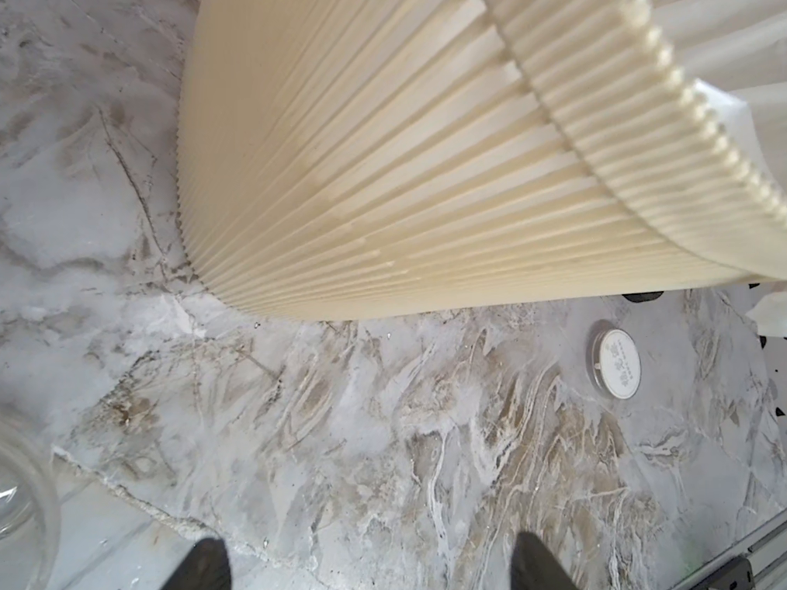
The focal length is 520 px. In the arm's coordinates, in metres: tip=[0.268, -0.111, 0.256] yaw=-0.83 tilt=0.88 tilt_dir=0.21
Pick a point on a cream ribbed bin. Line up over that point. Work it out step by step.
Cream ribbed bin: at (452, 135)
Spot straight below the gripper: (145, 463)
Gap right in the picture ≈ 0.009 m
Gap up in the picture ≈ 0.075 m
Picture right, in the arm's axes = (cos(yaw), sin(yaw)) = (cos(-0.83), sin(-0.83)) = (0.675, -0.738)
Picture up, in the arm's axes = (-sin(yaw), cos(yaw)) = (0.738, 0.675)
Move = gap right · picture right + gap up · picture up = 0.009 · (0.675, -0.738) + 0.075 · (0.738, 0.675) = (0.061, 0.044) m
Target = tip + move = (0.268, -0.111) + (0.061, 0.044) = (0.329, -0.067) m
Length of the move = √(0.061² + 0.044²) = 0.075 m
Lined up already (within 0.02 m)? 0.075 ≥ 0.02, so no
